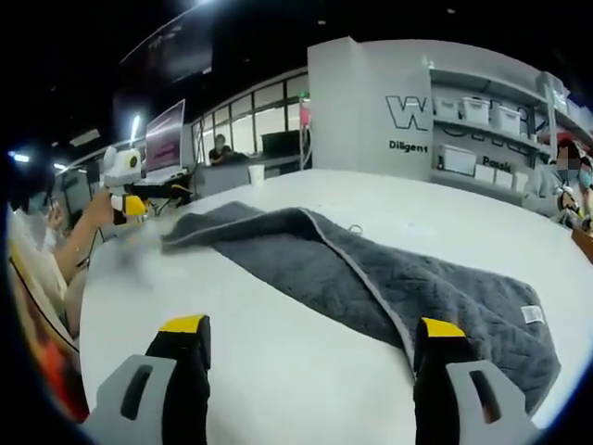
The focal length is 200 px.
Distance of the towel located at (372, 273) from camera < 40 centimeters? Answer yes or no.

yes

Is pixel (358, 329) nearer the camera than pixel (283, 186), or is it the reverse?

pixel (358, 329)

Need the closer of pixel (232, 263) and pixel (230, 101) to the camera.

pixel (232, 263)

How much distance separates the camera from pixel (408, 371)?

11.8 centimeters

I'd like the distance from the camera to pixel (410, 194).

60.5 centimeters

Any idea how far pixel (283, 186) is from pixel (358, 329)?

65.8 centimeters

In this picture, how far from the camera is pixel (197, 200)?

68.3 centimeters

